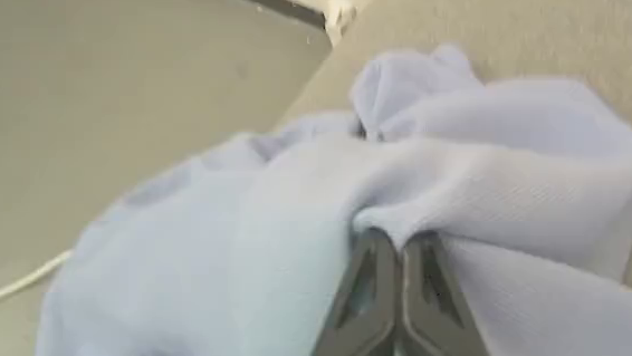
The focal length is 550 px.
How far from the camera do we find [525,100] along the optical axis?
0.718ft

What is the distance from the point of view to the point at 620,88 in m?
0.26

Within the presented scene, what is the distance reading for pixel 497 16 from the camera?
0.31 meters

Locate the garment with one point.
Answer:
[513,165]

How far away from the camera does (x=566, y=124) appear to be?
213mm

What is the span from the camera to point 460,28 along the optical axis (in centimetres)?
31.0

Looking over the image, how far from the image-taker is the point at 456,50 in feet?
0.95

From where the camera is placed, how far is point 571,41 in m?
0.28

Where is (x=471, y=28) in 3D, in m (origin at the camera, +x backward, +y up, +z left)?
(-0.308, 0.087, -0.089)

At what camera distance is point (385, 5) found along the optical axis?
358mm
